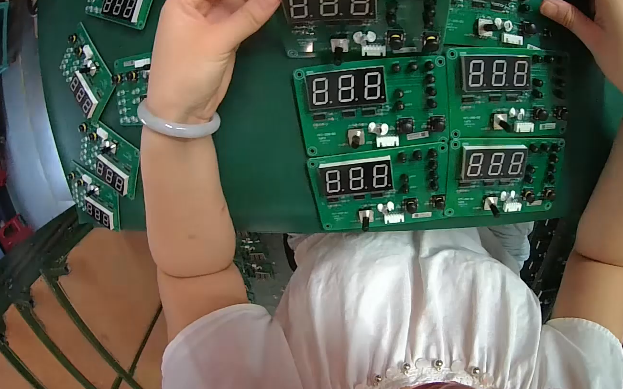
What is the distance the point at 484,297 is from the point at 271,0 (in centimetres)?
30.1

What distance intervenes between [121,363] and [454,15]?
1073mm

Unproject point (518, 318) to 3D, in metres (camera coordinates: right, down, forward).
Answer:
(0.196, 0.123, 0.214)

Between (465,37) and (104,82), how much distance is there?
36.7cm

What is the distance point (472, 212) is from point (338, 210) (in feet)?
0.418

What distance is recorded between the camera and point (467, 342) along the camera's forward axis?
0.688 feet

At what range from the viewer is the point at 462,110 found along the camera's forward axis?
0.207 meters

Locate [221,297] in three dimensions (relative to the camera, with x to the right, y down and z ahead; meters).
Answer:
(-0.088, 0.101, 0.267)

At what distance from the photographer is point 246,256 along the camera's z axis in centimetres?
113.6

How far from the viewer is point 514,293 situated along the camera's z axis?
9.11 inches

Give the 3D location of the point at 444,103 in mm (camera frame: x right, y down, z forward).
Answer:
(104, -71, 207)

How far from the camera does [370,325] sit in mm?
236

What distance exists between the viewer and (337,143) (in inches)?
9.61

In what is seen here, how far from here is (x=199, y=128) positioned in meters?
0.199

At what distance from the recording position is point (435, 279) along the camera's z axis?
0.872 feet

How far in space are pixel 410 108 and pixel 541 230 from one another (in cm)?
81.5

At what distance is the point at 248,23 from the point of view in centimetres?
16.2
